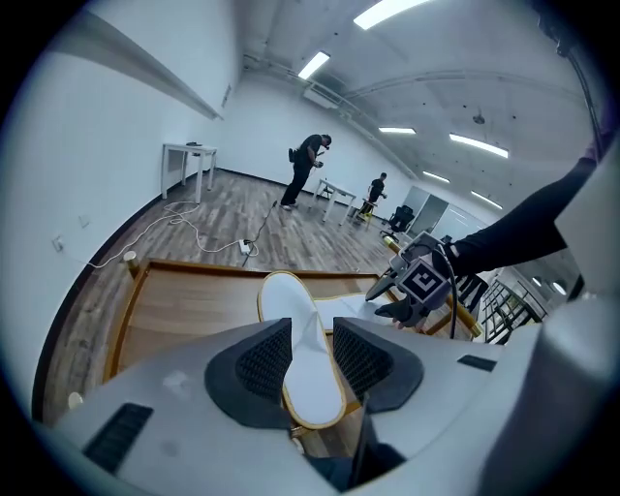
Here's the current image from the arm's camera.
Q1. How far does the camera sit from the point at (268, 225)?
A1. about 78.2 in

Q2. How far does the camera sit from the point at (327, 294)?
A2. about 13.7 in

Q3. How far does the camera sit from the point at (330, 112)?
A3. about 139.3 in

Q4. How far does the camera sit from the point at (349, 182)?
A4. about 199.9 in

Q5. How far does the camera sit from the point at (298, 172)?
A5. about 96.3 in

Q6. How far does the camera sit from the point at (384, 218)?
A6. about 260.8 in

